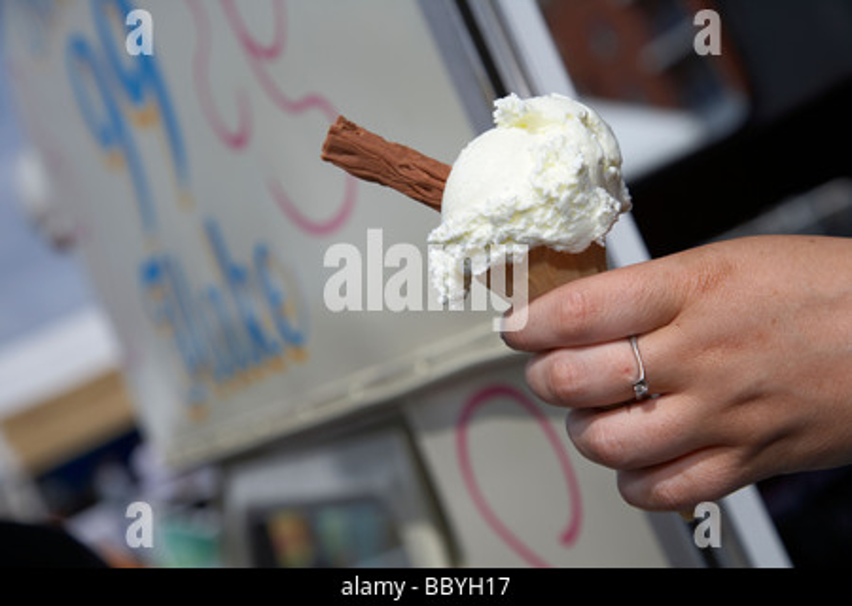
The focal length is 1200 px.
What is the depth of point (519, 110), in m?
0.35
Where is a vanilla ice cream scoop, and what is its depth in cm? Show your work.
Position in the image: (527, 190)
Endpoints: (430, 267), (606, 125)
Size in the image = sqrt((606 - 430)^2 + (267 - 125)^2) = 226 px
Real size ≈ 6.5 cm
Depth = focal length * real size / size in the image = 1200 * 6.5 / 226 = 34.5 cm
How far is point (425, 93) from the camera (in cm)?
46.7
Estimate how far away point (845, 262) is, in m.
0.34
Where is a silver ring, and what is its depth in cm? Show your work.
Position in the image: (640, 379)
Endpoints: (635, 336), (642, 398)
Size in the image = sqrt((642 - 635)^2 + (398 - 336)^2) = 62 px
Real size ≈ 1.8 cm
Depth = focal length * real size / size in the image = 1200 * 1.8 / 62 = 34.8 cm
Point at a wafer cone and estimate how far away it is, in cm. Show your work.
Position in the image: (551, 269)
Endpoints: (489, 286), (604, 256)
Size in the image = sqrt((604 - 489)^2 + (286 - 256)^2) = 119 px
Real size ≈ 3.6 cm
Depth = focal length * real size / size in the image = 1200 * 3.6 / 119 = 36.3 cm
